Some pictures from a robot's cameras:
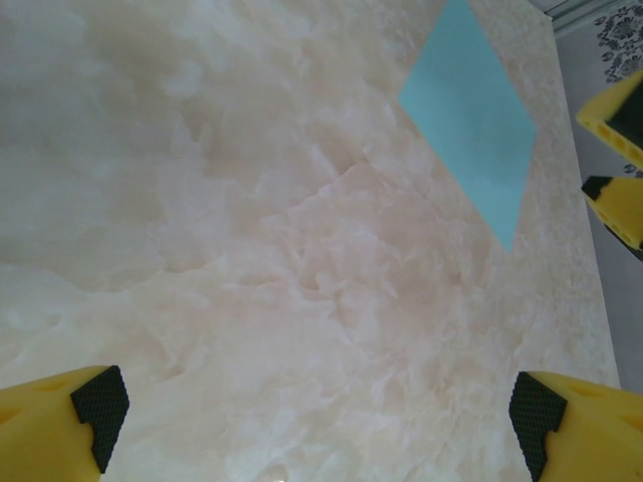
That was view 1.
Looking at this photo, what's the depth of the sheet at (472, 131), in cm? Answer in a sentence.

The depth is 37.5 cm.

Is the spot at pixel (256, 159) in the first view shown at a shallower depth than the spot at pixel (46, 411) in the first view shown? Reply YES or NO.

NO

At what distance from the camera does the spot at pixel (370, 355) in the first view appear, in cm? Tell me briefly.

24.5 cm or so.

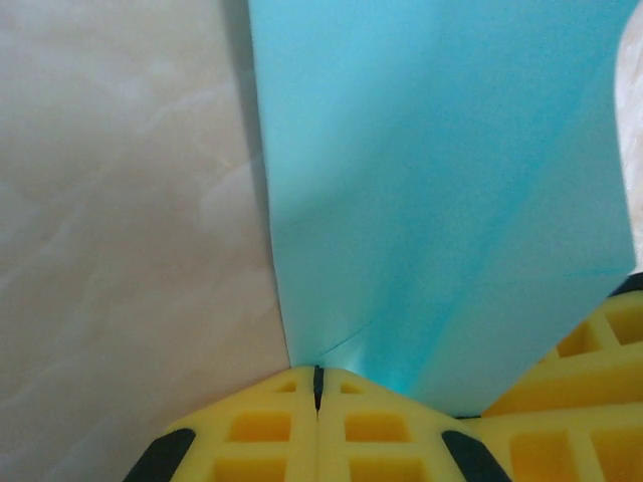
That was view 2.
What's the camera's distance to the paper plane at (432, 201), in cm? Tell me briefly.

Approximately 8.8 cm.

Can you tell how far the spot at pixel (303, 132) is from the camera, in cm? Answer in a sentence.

The depth is 7.0 cm.

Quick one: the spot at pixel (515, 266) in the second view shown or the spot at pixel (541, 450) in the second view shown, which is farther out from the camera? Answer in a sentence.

I'd go with the spot at pixel (515, 266) in the second view shown.

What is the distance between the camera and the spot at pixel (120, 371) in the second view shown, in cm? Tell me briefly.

Roughly 6.6 cm from the viewpoint.

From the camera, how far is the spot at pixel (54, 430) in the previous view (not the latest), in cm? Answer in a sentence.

It's roughly 7.1 cm from the lens.

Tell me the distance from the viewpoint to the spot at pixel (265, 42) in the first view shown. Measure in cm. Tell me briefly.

22.7 cm or so.

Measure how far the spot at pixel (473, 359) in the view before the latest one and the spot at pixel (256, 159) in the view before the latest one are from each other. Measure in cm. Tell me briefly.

approx 23.9 cm

